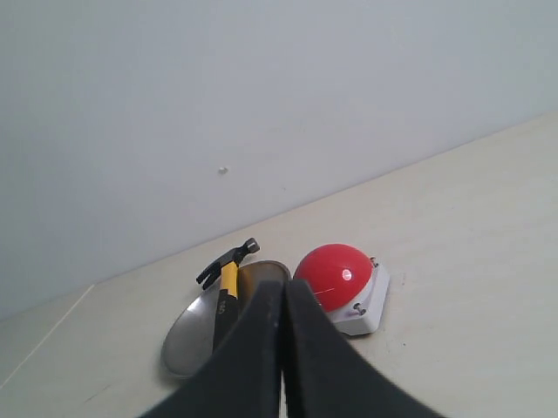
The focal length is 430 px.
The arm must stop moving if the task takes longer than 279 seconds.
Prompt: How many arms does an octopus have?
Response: Eight arms

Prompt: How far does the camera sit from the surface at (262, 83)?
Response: About 64.5 centimetres.

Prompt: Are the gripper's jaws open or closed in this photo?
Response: Closed

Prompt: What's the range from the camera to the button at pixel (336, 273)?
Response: About 42.2 centimetres.

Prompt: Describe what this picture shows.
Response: A dark gripper reaches over a pale surface toward a red dome-shaped button on a light base, beside a silver bowl with a black and yellow tool that looks like a hammer.

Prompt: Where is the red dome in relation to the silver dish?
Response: The red dome is next to the silver dish.

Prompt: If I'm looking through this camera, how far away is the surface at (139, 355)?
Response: About 63.8 centimetres.

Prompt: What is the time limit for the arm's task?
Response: The time limit is 279 seconds.

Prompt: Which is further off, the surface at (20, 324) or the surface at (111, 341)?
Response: The surface at (20, 324).

